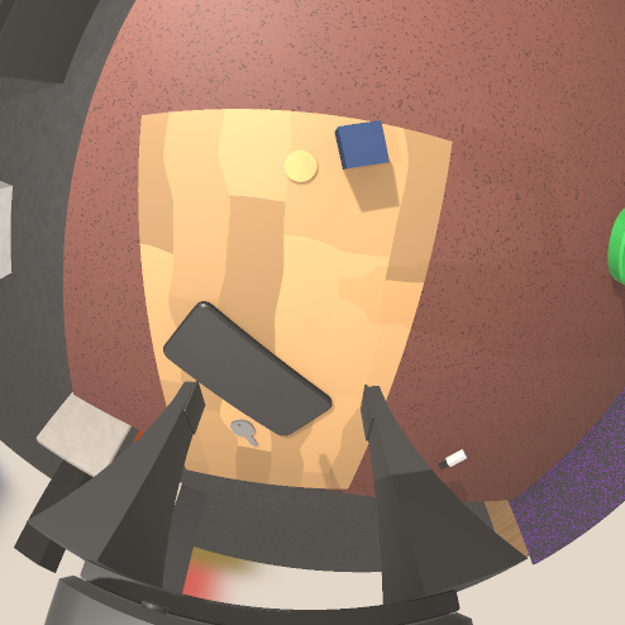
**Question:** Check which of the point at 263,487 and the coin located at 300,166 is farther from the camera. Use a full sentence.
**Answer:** Of the point at 263,487 and the coin located at 300,166, the one farther from the camera is the point at 263,487.

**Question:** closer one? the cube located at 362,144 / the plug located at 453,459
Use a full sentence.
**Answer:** Of the cube located at 362,144 and the plug located at 453,459, the lower depth value goes to the cube.

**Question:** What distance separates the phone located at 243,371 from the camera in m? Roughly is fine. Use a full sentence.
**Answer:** In camera coordinates, the phone located at 243,371 has a depth of 0.24m.

